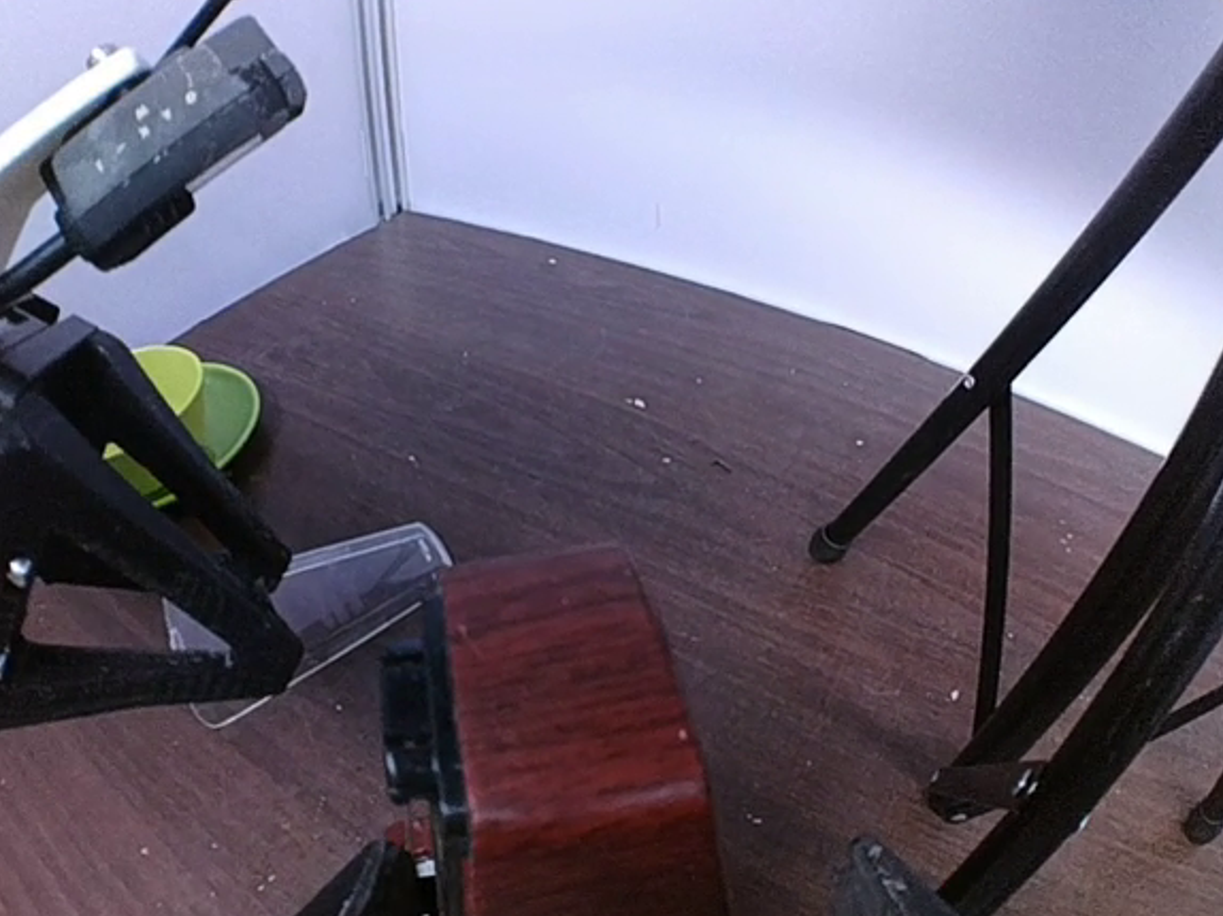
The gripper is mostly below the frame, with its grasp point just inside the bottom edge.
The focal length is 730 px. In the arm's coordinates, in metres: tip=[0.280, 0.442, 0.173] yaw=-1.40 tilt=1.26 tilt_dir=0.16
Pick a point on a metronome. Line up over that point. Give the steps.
Metronome: at (559, 774)
Going straight down, the gripper lands at: (623, 878)
Error right in the picture ≈ -0.007 m
Error up in the picture ≈ -0.001 m
Picture right, in the arm's axes = (cos(yaw), sin(yaw)) = (cos(-1.40), sin(-1.40)) = (0.170, -0.985)
Picture up, in the arm's axes = (-sin(yaw), cos(yaw)) = (0.985, 0.170)
Move = error right · picture right + error up · picture up = -0.007 · (0.170, -0.985) + (-0.001) · (0.985, 0.170) = (-0.002, 0.007) m
Target = tip + move = (0.280, 0.442) + (-0.002, 0.007) = (0.278, 0.449) m
Distance to move = √((-0.002)² + 0.007²) = 0.007 m
Already lined up (within 0.02 m)? 0.007 < 0.02, so yes
